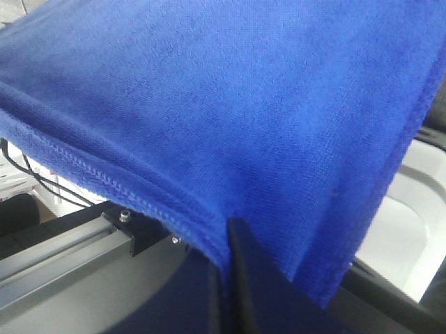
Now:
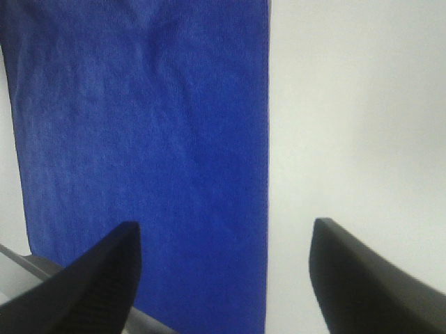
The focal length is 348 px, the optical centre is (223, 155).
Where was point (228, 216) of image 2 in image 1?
out of view
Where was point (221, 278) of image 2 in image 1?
out of view
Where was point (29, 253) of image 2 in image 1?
out of view
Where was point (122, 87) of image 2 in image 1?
out of view
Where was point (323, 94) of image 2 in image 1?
out of view
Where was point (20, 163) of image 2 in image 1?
out of view
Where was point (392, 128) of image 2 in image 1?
out of view
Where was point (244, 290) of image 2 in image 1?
out of view
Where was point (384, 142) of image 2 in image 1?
out of view
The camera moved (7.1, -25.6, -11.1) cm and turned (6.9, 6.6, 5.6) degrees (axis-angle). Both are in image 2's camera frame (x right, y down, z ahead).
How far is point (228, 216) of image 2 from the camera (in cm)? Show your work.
In image 1: out of view, so can't triangulate
Depth ≈ 31.1 cm
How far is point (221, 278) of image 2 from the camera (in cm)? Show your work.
In image 1: out of view, so can't triangulate
Depth ≈ 33.2 cm
